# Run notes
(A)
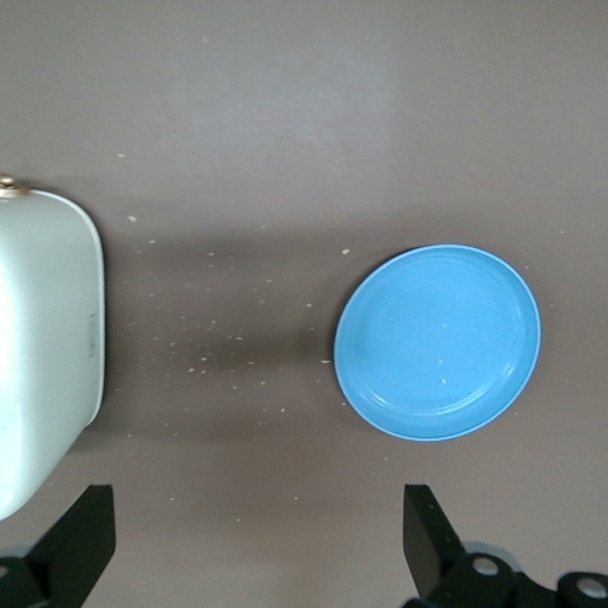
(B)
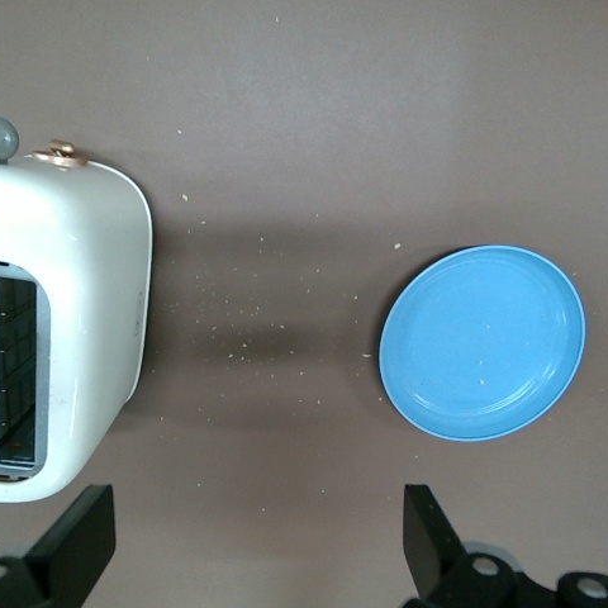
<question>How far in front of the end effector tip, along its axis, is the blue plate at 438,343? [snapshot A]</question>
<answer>Roughly 32.1 cm.</answer>
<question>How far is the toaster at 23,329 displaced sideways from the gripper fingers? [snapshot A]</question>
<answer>Estimate: 16.0 cm left.</answer>
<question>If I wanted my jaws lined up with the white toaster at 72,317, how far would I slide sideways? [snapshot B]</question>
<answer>Maybe 12.1 cm left.</answer>
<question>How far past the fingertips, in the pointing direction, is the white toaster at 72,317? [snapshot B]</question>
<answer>About 13.3 cm.</answer>
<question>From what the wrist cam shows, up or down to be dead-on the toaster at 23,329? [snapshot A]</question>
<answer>Direction: up.</answer>
